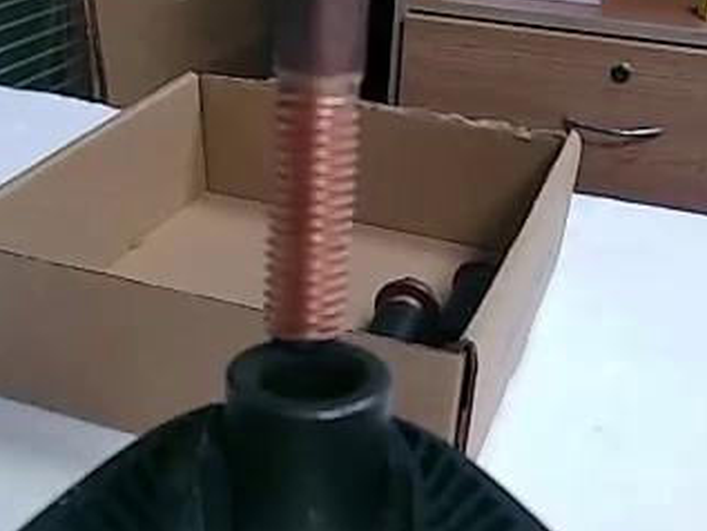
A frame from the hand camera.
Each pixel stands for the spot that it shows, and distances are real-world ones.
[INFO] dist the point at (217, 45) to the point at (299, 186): 137 centimeters
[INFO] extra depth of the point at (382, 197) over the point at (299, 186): 29 centimeters
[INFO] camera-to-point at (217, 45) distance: 143 centimeters
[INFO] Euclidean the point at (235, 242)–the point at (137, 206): 4 centimeters
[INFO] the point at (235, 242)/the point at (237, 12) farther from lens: the point at (237, 12)
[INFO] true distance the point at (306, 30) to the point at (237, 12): 138 centimeters
